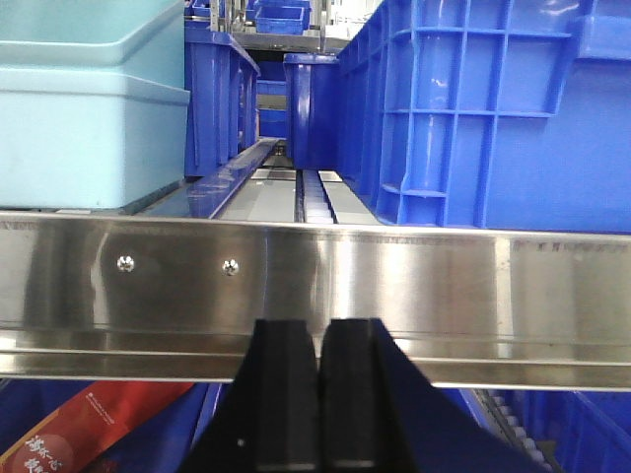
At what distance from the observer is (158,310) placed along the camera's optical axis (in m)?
0.272

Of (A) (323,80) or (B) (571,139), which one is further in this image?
(A) (323,80)

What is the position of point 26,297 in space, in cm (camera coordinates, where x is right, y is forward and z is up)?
(-15.6, 26.5, -4.1)

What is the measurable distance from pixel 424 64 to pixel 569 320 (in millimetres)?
176

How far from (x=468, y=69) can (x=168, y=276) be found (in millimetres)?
221

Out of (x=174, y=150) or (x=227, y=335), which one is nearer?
(x=227, y=335)

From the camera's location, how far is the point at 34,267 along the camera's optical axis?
264mm

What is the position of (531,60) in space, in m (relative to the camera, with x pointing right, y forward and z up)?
(0.135, 0.307, 0.100)

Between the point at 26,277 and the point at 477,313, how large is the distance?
24.8 cm

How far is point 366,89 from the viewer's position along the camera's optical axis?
42.2 centimetres

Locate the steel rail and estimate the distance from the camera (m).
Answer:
(394, 285), 0.274 m

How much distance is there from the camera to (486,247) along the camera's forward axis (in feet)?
0.906

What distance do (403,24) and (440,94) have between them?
5.1 centimetres

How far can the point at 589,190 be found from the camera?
33.3 cm

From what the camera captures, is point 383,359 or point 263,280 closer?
point 383,359

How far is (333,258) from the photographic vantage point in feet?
0.887

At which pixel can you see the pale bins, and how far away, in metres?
[89,133], 0.348 metres

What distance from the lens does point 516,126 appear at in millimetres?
318

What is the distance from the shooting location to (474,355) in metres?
0.282
